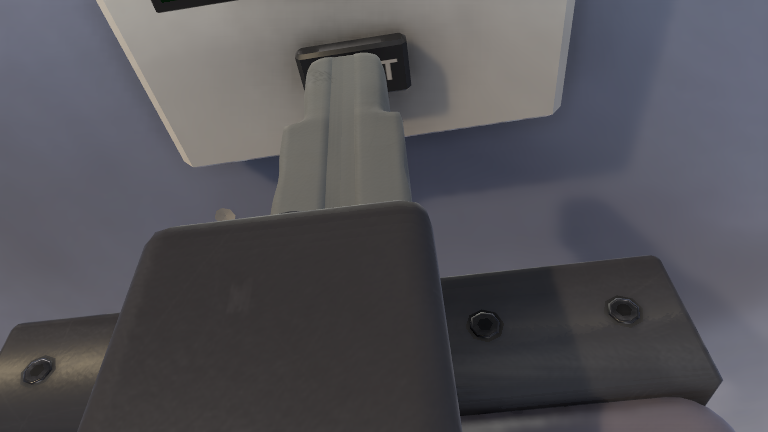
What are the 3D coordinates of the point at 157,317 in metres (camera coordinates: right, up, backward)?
(-0.021, -0.009, -0.050)

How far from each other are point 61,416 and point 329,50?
0.121 m

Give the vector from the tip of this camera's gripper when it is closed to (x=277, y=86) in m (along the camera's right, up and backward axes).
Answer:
(-0.025, 0.008, -0.020)

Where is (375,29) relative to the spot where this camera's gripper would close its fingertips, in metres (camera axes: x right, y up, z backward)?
(0.007, 0.023, -0.008)

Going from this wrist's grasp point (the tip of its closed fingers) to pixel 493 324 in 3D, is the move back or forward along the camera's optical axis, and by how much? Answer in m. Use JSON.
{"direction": "back", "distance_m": 0.085}

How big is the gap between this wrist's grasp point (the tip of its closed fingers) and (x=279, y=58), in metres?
0.031

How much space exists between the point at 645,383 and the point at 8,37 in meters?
0.208

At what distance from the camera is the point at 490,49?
0.557 feet

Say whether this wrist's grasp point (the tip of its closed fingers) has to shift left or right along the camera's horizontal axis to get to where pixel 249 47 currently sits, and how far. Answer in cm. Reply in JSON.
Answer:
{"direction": "left", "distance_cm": 3.2}

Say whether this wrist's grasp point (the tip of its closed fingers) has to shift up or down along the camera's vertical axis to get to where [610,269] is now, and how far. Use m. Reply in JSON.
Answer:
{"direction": "down", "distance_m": 0.041}

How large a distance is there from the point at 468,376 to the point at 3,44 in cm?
19.4

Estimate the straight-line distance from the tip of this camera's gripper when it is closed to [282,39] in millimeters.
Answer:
30

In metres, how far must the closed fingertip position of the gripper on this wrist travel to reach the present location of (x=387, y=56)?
0.019

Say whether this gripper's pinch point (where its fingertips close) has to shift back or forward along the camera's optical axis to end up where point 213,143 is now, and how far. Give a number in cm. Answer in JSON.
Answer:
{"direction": "forward", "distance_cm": 3.5}

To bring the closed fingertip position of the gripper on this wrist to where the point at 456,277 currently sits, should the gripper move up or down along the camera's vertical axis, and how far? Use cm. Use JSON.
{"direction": "down", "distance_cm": 4.3}

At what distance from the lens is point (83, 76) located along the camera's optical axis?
0.621 feet

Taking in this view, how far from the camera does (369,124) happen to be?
0.119 meters

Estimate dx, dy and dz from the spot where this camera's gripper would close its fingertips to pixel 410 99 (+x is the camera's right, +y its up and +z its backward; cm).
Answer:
(1.8, 0.6, -2.7)

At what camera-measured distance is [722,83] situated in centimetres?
21.0

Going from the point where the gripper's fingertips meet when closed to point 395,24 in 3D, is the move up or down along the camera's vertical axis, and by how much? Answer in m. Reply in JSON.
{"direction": "up", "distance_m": 0.024}
